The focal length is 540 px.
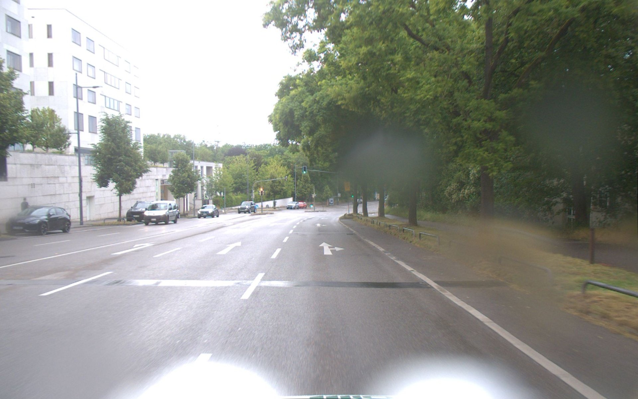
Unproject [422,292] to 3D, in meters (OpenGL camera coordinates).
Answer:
(1.76, -1.65, -9.66)

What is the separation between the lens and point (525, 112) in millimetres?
14494

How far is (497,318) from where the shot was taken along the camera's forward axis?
24.1ft

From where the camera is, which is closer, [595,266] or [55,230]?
[595,266]

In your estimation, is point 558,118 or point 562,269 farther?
point 558,118

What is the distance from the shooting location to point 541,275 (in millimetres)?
10073

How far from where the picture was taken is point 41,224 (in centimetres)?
2756

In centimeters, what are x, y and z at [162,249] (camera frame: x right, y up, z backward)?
(-559, -176, -1852)

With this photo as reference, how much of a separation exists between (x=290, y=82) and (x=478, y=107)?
1358 cm

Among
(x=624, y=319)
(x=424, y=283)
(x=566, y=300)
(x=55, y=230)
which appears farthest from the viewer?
(x=55, y=230)

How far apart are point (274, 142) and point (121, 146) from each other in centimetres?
1708

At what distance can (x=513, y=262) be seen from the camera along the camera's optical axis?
39.8 ft

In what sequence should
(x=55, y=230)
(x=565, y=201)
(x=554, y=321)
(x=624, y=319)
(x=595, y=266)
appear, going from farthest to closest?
(x=55, y=230) → (x=565, y=201) → (x=595, y=266) → (x=554, y=321) → (x=624, y=319)

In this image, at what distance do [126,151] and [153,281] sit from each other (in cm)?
3401

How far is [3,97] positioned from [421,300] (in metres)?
22.2

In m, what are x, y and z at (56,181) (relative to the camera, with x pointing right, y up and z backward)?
(-22.35, 1.21, -44.84)

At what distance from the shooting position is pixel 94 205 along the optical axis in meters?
53.0

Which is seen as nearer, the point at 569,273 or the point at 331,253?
the point at 569,273

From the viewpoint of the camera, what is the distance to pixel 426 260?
1445 centimetres

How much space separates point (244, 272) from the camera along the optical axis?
12084mm

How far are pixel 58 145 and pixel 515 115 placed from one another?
138ft

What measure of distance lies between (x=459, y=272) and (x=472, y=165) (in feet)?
14.7

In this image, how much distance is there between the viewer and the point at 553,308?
26.3 feet
